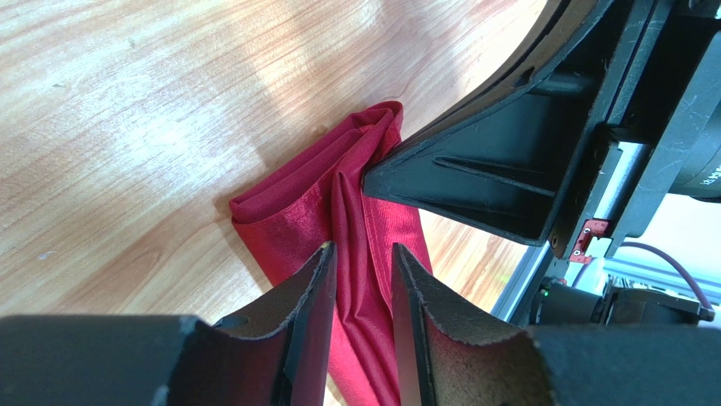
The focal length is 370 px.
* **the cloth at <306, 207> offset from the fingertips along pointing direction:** 0.021 m.
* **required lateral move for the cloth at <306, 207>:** Left.
